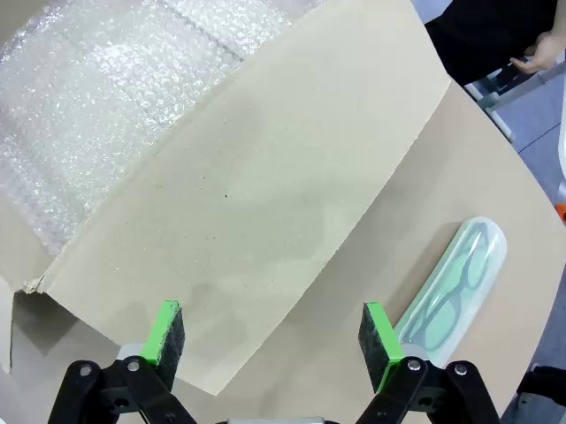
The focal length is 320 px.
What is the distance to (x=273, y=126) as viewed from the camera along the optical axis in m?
0.169

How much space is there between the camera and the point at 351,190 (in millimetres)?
208

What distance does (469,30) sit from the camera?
1.669 feet

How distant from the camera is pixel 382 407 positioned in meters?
0.073

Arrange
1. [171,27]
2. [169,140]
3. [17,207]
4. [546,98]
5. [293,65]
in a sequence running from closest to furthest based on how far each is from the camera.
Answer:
1. [169,140]
2. [293,65]
3. [17,207]
4. [171,27]
5. [546,98]

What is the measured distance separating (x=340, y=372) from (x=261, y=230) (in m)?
0.157

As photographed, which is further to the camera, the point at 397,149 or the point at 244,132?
the point at 397,149

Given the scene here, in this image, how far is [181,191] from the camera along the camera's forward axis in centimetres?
15.1

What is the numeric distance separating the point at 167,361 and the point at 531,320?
0.418m

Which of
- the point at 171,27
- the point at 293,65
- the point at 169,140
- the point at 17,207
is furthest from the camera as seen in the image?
the point at 171,27

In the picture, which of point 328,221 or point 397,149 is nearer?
point 328,221

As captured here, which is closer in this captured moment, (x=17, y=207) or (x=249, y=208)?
(x=249, y=208)

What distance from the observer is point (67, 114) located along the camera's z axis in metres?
0.211

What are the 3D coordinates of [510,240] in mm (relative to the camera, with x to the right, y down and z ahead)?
(260, 25, 301)

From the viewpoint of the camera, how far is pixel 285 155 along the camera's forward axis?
0.579 feet

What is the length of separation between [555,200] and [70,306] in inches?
88.30

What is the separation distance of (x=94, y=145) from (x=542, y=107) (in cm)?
237.2

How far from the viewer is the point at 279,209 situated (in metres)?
0.182

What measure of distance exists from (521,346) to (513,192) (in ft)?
0.635

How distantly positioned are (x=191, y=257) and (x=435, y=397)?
0.130 metres

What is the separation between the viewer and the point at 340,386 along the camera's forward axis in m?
0.249

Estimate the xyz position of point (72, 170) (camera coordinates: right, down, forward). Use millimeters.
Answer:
(-165, -37, 210)

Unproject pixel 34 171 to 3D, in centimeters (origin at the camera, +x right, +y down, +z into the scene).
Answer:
(-20.2, -3.8, 20.1)
